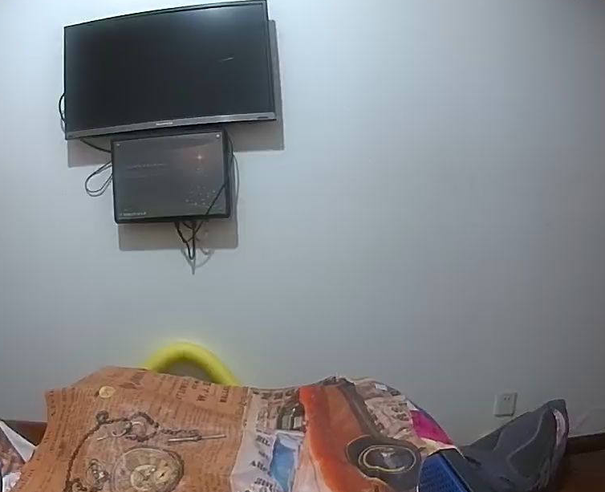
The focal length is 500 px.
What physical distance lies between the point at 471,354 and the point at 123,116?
149.0cm

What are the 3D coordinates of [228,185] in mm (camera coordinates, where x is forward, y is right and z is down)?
(1595, -236, -200)

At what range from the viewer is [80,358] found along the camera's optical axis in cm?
166.8

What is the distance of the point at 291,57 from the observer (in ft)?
5.432

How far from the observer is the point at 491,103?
1697mm

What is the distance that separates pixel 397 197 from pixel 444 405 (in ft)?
2.572

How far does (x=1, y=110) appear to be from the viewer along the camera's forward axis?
1606 millimetres

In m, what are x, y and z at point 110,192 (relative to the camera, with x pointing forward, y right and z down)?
(1.647, -0.665, -0.201)

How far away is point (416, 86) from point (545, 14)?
71.2 cm

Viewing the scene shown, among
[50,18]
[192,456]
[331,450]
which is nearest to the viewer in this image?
[192,456]

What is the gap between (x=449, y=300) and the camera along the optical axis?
1.727 metres

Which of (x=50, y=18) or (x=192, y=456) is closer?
(x=192, y=456)

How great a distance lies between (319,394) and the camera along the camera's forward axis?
3.381 ft

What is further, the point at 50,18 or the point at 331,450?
the point at 50,18

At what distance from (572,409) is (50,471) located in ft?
6.364

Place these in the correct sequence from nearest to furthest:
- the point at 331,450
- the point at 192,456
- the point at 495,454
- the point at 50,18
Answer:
the point at 192,456
the point at 331,450
the point at 495,454
the point at 50,18

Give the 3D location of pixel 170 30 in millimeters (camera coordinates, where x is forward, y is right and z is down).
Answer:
(1559, -418, -754)

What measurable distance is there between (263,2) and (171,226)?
856 mm

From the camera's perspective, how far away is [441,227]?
1710 mm

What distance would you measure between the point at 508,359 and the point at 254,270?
40.09 inches

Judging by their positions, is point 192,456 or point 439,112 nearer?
point 192,456

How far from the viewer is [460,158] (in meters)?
1.700

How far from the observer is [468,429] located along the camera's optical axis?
1.770 metres
